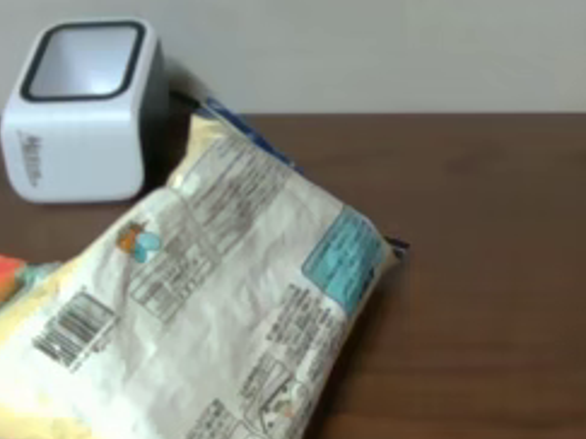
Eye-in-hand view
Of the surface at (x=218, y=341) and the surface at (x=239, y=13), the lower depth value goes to the surface at (x=218, y=341).
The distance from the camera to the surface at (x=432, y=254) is 43.6 cm.
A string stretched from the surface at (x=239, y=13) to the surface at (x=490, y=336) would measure 33.4 cm.
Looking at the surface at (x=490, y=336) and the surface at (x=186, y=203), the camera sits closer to the surface at (x=186, y=203).
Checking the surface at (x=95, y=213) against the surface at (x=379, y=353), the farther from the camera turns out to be the surface at (x=95, y=213).
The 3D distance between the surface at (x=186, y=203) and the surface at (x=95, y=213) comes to 21.5 cm.
